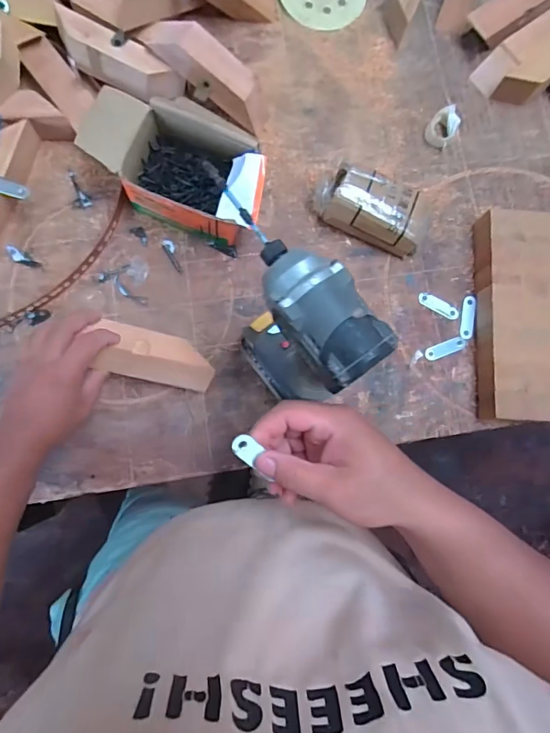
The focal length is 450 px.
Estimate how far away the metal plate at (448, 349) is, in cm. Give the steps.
Edge pixels: (424, 358), (466, 341)
Real size ~ 5.6 cm
Apparent size = sqrt((466 - 424)**2 + (358 - 341)**2) = 45 px
Distance = focal length * real size / apparent size = 450 * 5.6 / 45 = 56.0 cm
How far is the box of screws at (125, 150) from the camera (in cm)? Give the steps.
Edge pixels: (84, 116), (261, 205)
Real size ~ 23.2 cm
Apparent size = sqrt((261 - 84)**2 + (205 - 116)**2) = 198 px
Distance = focal length * real size / apparent size = 450 * 23.2 / 198 = 52.7 cm
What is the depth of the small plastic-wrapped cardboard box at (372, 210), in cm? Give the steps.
Edge pixels: (312, 197), (417, 241)
Real size ~ 14.1 cm
Apparent size = sqrt((417 - 312)**2 + (241 - 197)**2) = 114 px
Distance = focal length * real size / apparent size = 450 * 14.1 / 114 = 55.7 cm
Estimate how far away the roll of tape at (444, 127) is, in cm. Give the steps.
Edge pixels: (456, 108), (425, 143)
Real size ~ 6.2 cm
Apparent size = sqrt((456 - 425)**2 + (143 - 108)**2) = 47 px
Distance = focal length * real size / apparent size = 450 * 6.2 / 47 = 59.4 cm
